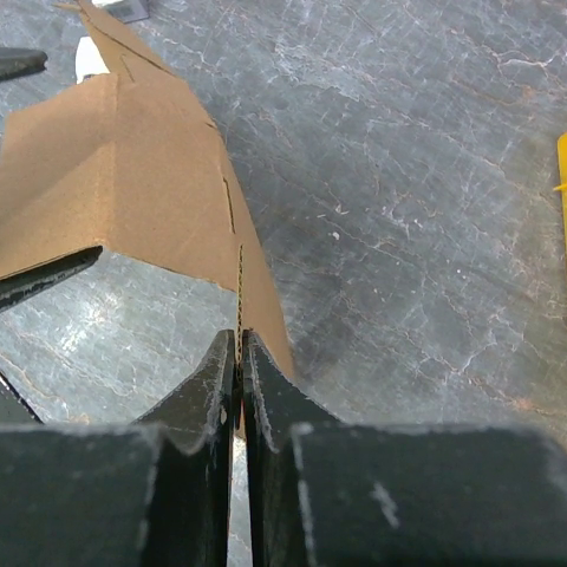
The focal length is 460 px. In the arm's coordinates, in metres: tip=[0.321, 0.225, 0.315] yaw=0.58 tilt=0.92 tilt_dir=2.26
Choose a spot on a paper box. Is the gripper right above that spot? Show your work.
Paper box: at (116, 164)
Where the gripper would land: (279, 312)
Gap right in the picture ≈ -0.040 m
Gap up in the picture ≈ 0.059 m
Picture right, in the arm's axes = (cos(yaw), sin(yaw)) = (cos(0.58), sin(0.58)) = (0.836, 0.548)
Picture up, in the arm's axes = (-sin(yaw), cos(yaw)) = (-0.548, 0.836)
Move = gap right × picture right + gap up × picture up = -0.040 × (0.836, 0.548) + 0.059 × (-0.548, 0.836) = (-0.066, 0.027) m
New position = tip + move = (0.321, 0.225) + (-0.066, 0.027) = (0.255, 0.252) m
Length of the move = √((-0.066)² + 0.027²) = 0.071 m
Lined up (within 0.02 m)? 0.071 ≥ 0.02, so no
